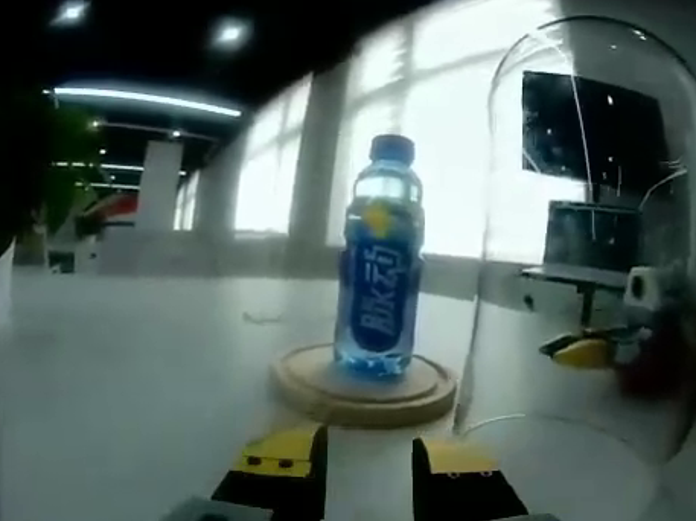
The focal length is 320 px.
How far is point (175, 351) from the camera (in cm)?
31.8
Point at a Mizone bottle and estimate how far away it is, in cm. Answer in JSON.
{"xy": [379, 256], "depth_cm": 25.1}
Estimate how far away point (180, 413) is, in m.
0.192
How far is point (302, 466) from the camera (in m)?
0.084
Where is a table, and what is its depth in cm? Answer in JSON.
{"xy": [116, 398], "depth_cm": 18.1}
